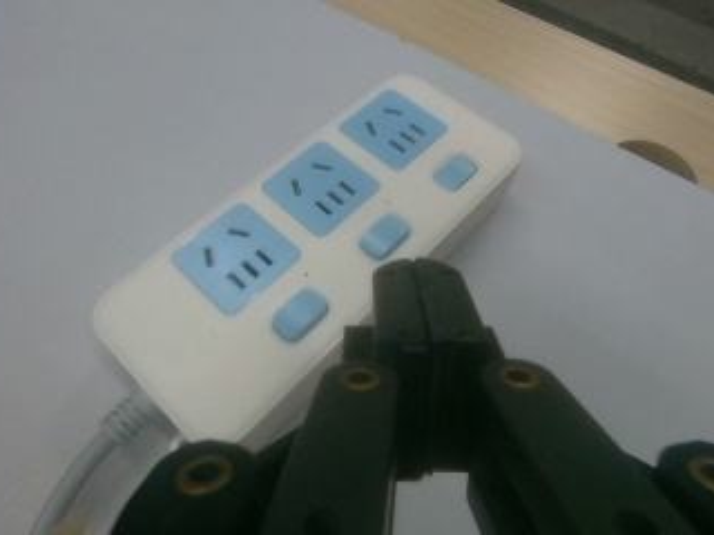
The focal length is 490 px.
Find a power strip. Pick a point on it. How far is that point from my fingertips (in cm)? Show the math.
Where the fingertips would meet: pixel (407, 295), depth: about 11.2 cm
Power strip: pixel (224, 319), depth: about 16.1 cm
Forward = object depth - fingertip depth = 16.1 - 11.2 = 4.9 cm
Right of the fingertips: about -5.7 cm
Down from the fingertips: about 1.1 cm
Total distance = sqrt(forward^2 + right^2 + down^2) = sqrt(4.9^2 + (-5.7)^2 + 1.1^2) = 7.6 cm
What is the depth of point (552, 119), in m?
0.249
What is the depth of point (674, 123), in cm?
28.4
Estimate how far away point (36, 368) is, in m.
0.181
